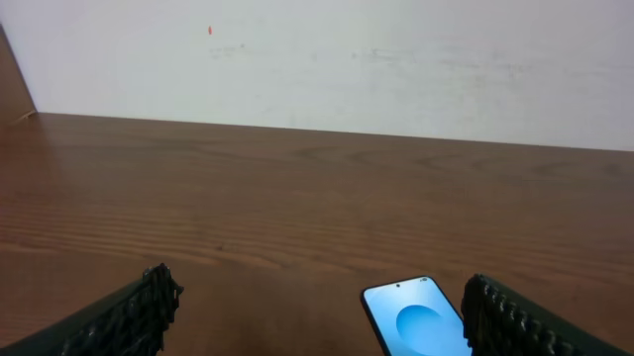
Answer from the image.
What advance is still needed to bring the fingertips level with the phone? 0.124 m
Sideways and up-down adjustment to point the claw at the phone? right 0.080 m, down 0.153 m
